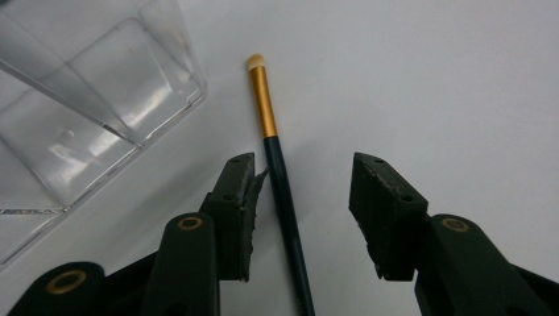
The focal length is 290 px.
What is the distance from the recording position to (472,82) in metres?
0.149

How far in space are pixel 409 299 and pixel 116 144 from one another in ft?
0.489

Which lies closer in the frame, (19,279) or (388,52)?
(19,279)

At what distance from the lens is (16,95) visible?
12.9 centimetres

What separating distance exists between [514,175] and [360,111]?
8.4 cm

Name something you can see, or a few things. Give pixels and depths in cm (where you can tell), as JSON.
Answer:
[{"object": "clear plastic organizer", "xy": [78, 99]}, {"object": "thin makeup brush", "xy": [263, 99], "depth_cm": 13.4}]

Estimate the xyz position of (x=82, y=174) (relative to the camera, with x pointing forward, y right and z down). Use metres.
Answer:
(0.125, -0.086, 0.008)

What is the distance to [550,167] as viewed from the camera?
14.3 centimetres

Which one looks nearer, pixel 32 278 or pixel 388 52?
pixel 32 278

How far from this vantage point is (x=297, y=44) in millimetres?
145

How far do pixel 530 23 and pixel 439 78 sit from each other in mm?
67

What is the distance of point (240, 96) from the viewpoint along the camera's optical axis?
13.8cm

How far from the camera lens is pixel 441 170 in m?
0.138

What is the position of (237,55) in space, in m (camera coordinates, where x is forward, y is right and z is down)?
(0.142, -0.020, -0.051)

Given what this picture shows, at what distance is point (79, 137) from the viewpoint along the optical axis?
128 mm

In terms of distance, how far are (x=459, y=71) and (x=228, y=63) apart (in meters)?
0.120

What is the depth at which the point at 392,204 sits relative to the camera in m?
0.072
